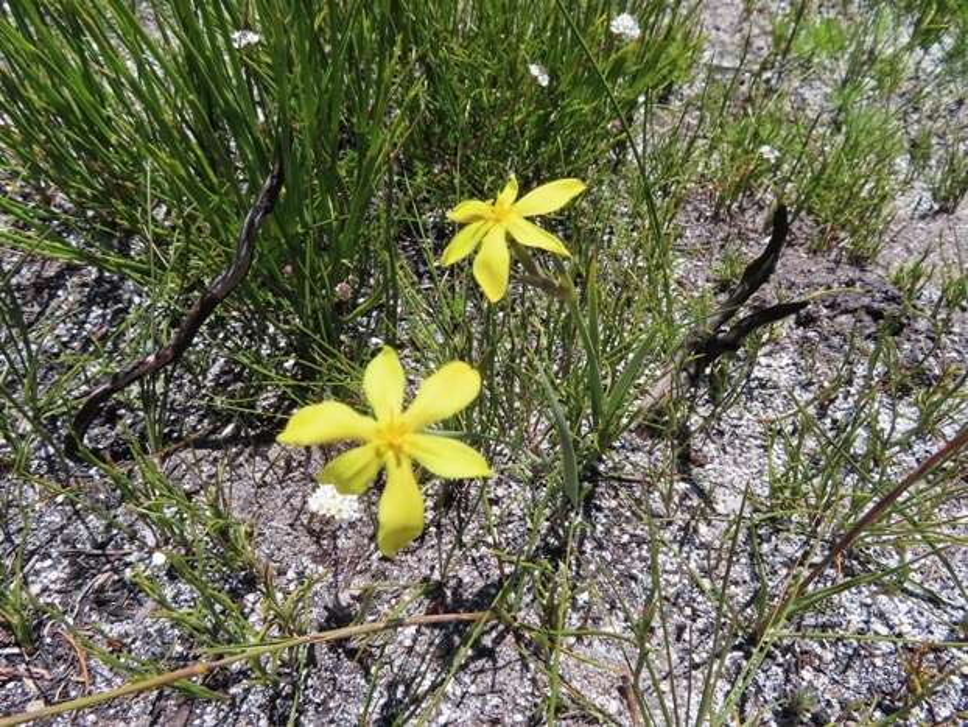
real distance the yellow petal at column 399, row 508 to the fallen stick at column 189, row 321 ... 4 in.
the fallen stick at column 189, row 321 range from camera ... 10 in.
